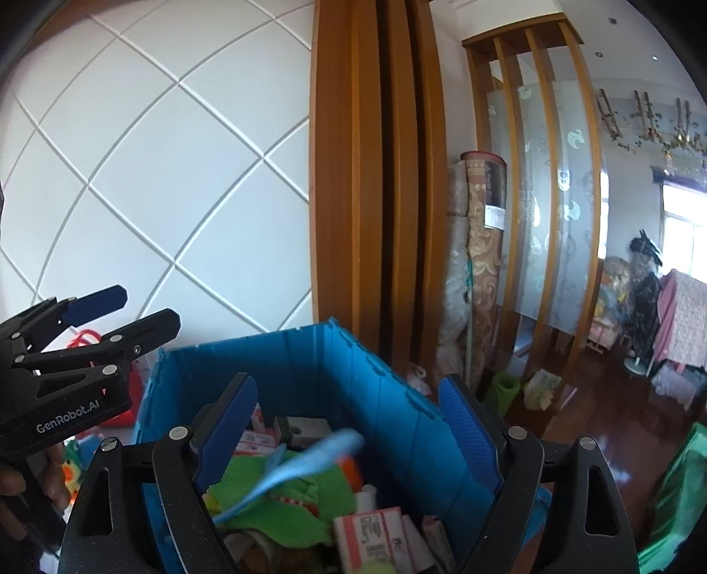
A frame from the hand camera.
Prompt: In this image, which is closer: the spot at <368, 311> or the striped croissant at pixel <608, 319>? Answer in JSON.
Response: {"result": null}

Prompt: At what distance from the camera does the spot at <549, 288> appear? Measure in cm. Answer in JSON.
Response: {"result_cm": 94.5}

Prompt: dist the spot at <175, 186> to the spot at <372, 111>? Measure in cm. Answer in JSON.
Response: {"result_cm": 62.2}

Prompt: What's the z-distance of the crate at pixel <309, 367> from the camera? Measure in cm. Answer in JSON.
Response: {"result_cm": 62.4}

